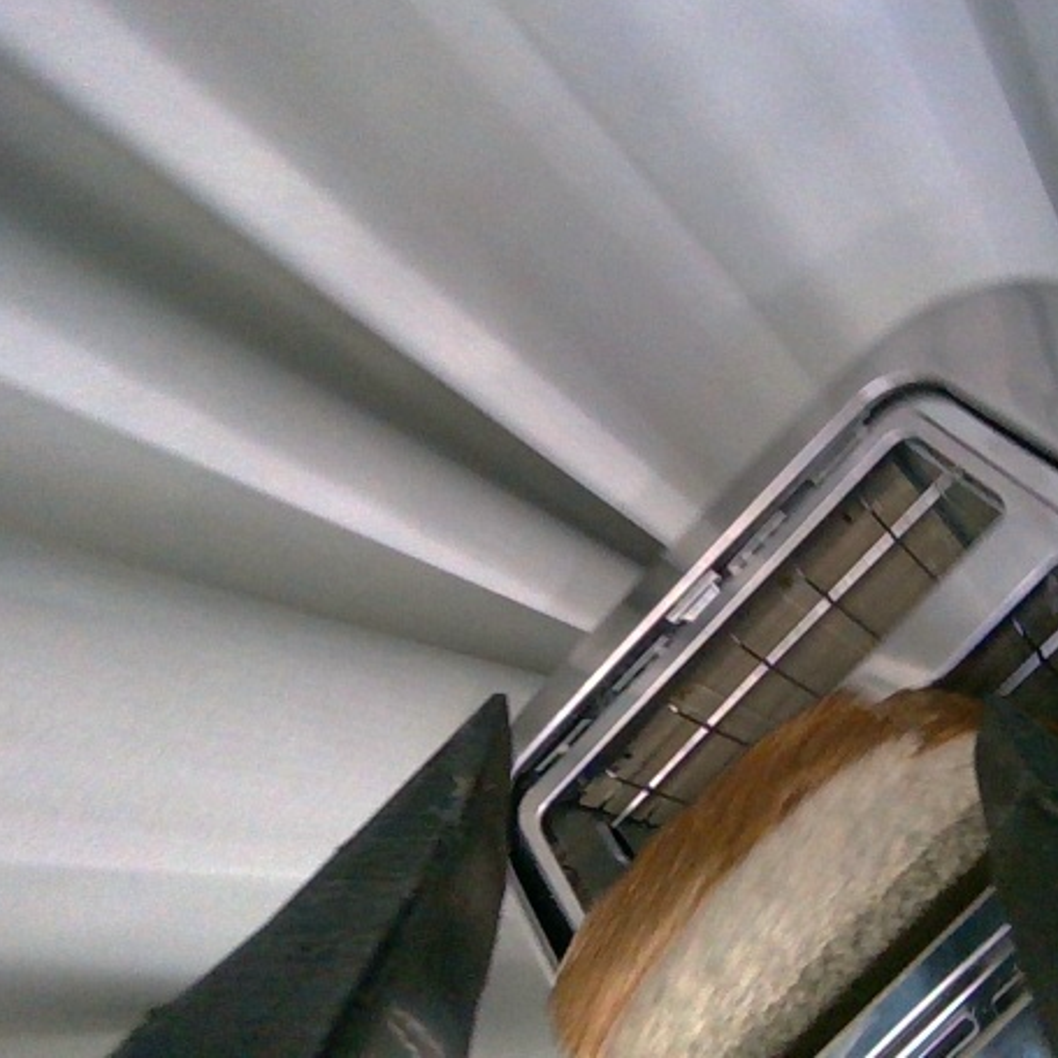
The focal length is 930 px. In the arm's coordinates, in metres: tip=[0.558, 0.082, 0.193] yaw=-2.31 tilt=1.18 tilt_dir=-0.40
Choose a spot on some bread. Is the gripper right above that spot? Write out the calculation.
Bread: pixel (827, 838)
Where the gripper would land: (959, 824)
Gap right in the picture ≈ -0.022 m
Gap up in the picture ≈ -0.001 m
Picture right, in the arm's axes = (cos(yaw), sin(yaw)) = (cos(-2.31), sin(-2.31)) = (-0.674, -0.739)
Picture up, in the arm's axes = (-sin(yaw), cos(yaw)) = (0.739, -0.674)
Move = gap right * picture right + gap up * picture up = -0.022 * (-0.674, -0.739) + (-0.001) * (0.739, -0.674) = (0.014, 0.017) m
Goal = tip + move = (0.558, 0.082) + (0.014, 0.017) = (0.572, 0.099) m
Distance to move = sqrt(0.014^2 + 0.017^2) = 0.022 m
Lined up (within 0.02 m)? 0.022 >= 0.02, so no
